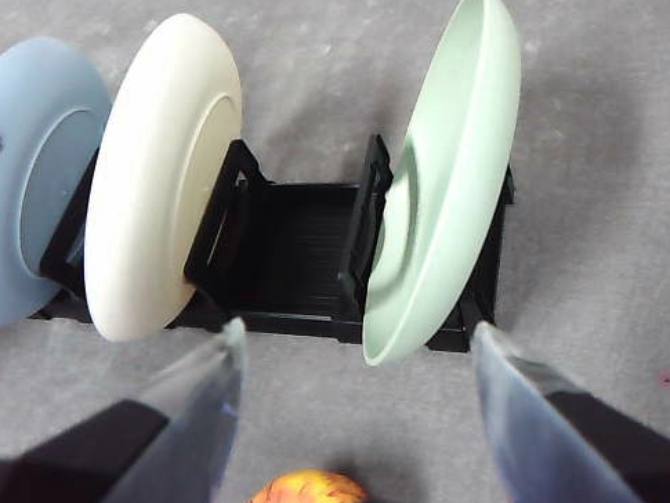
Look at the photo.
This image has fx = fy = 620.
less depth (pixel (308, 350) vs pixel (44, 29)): pixel (308, 350)
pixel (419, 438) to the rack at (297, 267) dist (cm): 14.9
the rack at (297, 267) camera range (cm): 44.6
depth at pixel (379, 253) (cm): 41.5
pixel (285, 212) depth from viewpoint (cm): 47.5
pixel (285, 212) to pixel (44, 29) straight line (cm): 48.1
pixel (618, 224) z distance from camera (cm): 37.7
